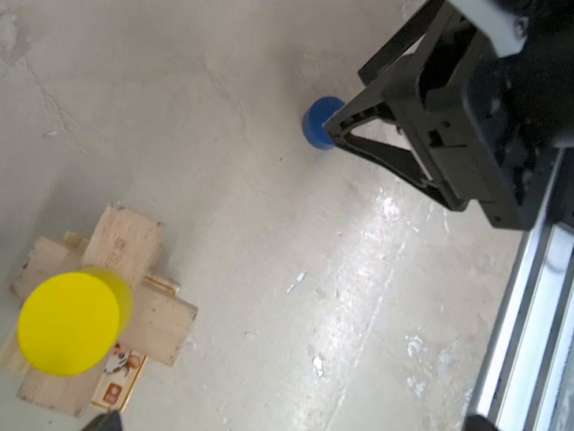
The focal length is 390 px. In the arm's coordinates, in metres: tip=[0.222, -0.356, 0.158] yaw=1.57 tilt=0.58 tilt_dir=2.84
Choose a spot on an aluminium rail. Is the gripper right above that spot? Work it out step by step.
Aluminium rail: pixel (540, 322)
Where the gripper would land: (242, 286)
Gap right in the picture ≈ 0.218 m
Gap up in the picture ≈ -0.035 m
Picture right, in the arm's axes = (cos(yaw), sin(yaw)) = (cos(1.57), sin(1.57)) = (0.001, 1.000)
Picture up, in the arm's axes = (-sin(yaw), cos(yaw)) = (-1.000, 0.001)
Move = gap right * picture right + gap up * picture up = 0.218 * (0.001, 1.000) + (-0.035) * (-1.000, 0.001) = (0.035, 0.218) m
Goal = tip + move = (0.222, -0.356) + (0.035, 0.218) = (0.257, -0.138) m
Distance to move = sqrt(0.035^2 + 0.218^2) = 0.221 m
Lined up (within 0.02 m)? 0.221 >= 0.02, so no
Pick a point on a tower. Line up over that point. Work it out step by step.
Tower: pixel (144, 285)
Where the gripper would land: (242, 286)
Gap right in the picture ≈ -0.048 m
Gap up in the picture ≈ 0.012 m
Picture right, in the arm's axes = (cos(yaw), sin(yaw)) = (cos(1.57), sin(1.57)) = (0.001, 1.000)
Picture up, in the arm's axes = (-sin(yaw), cos(yaw)) = (-1.000, 0.001)
Move = gap right * picture right + gap up * picture up = -0.048 * (0.001, 1.000) + 0.012 * (-1.000, 0.001) = (-0.012, -0.048) m
Goal = tip + move = (0.222, -0.356) + (-0.012, -0.048) = (0.210, -0.404) m
Distance to move = sqrt((-0.012)^2 + (-0.048)^2) = 0.049 m
Lined up already (within 0.02 m)? 0.049 >= 0.02, so no
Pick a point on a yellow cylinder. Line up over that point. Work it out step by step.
Yellow cylinder: pixel (72, 322)
Where the gripper would land: (242, 286)
Gap right in the picture ≈ -0.061 m
Gap up in the picture ≈ 0.010 m (measured parallel to the ground, though from here the point appears below the landing spot)
Picture right, in the arm's axes = (cos(yaw), sin(yaw)) = (cos(1.57), sin(1.57)) = (0.001, 1.000)
Picture up, in the arm's axes = (-sin(yaw), cos(yaw)) = (-1.000, 0.001)
Move = gap right * picture right + gap up * picture up = -0.061 * (0.001, 1.000) + 0.010 * (-1.000, 0.001) = (-0.010, -0.061) m
Goal = tip + move = (0.222, -0.356) + (-0.010, -0.061) = (0.212, -0.417) m
Distance to move = sqrt((-0.010)^2 + (-0.061)^2) = 0.062 m
Lined up already (within 0.02 m)? 0.062 >= 0.02, so no
